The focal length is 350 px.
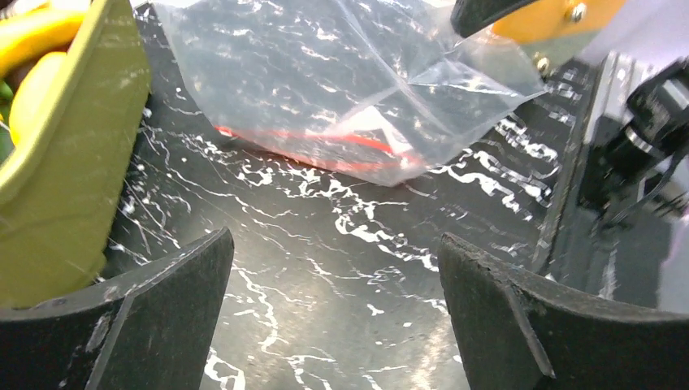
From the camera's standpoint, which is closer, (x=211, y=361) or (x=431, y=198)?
(x=211, y=361)

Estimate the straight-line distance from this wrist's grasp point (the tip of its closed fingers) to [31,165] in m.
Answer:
0.20

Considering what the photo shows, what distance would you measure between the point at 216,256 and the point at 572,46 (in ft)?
1.95

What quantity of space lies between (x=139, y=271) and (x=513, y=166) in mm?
477

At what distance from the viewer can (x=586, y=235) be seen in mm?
425

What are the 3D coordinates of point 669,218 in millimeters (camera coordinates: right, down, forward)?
(432, 26, 452)

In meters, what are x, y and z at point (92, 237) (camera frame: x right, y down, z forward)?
(-0.219, 0.035, 0.309)

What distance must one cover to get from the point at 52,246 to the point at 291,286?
0.654 ft

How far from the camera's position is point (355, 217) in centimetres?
40.5

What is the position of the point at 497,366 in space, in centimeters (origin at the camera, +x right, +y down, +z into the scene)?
(4.2, 4.4, 9.2)

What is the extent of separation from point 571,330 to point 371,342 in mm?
293

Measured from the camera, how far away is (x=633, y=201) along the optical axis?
446mm

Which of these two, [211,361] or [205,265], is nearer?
[205,265]

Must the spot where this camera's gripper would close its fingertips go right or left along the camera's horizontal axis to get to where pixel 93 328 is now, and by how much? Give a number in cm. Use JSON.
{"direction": "left", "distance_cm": 4.5}

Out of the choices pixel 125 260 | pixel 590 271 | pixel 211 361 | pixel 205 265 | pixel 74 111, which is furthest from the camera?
pixel 590 271

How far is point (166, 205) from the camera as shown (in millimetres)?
387

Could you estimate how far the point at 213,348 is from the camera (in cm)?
31.5

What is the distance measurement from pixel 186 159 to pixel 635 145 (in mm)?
554

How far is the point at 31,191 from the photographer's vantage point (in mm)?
225

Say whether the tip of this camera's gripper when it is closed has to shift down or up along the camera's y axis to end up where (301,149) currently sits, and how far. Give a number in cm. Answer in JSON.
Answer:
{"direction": "up", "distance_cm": 7.4}

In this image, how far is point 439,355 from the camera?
0.33 meters

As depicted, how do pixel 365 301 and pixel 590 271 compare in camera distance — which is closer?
pixel 365 301

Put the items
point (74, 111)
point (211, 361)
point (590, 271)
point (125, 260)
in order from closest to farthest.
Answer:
point (74, 111) → point (211, 361) → point (125, 260) → point (590, 271)

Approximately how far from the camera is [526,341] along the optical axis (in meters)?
0.08

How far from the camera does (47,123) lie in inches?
8.98

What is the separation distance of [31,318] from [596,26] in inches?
25.73

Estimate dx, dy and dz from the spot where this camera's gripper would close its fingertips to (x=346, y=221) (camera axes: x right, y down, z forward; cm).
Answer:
(1.1, 0.7, 25.1)
